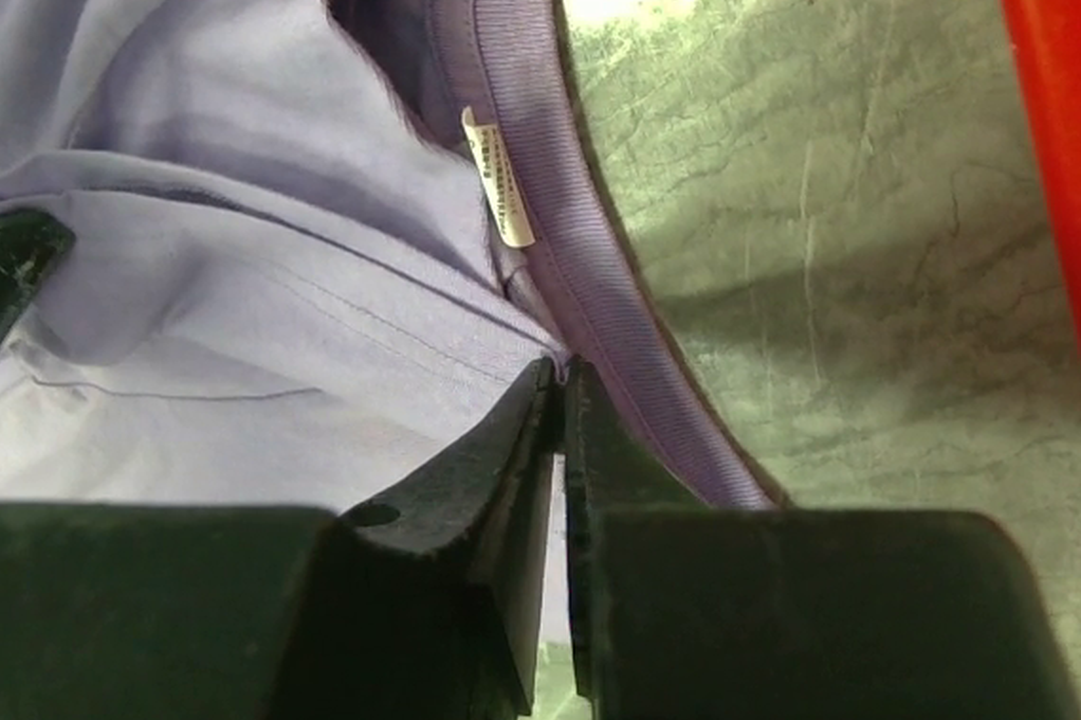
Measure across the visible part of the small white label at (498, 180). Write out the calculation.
Real size ≈ 2.6 cm
Opposite edges: (480, 125), (521, 248)
Size in pixels = √((521 − 480)² + (248 − 125)²) = 130 px
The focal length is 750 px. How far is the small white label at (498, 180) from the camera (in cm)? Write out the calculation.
Distance = focal length × real size / size in pixels = 750 × 2.6 / 130 = 15.0 cm
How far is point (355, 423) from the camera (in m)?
0.211
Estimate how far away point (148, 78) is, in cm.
18.1
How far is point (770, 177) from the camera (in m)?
0.139
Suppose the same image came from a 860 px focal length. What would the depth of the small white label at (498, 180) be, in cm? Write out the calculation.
Distance = focal length × real size / size in pixels = 860 × 2.6 / 130 = 17.2 cm
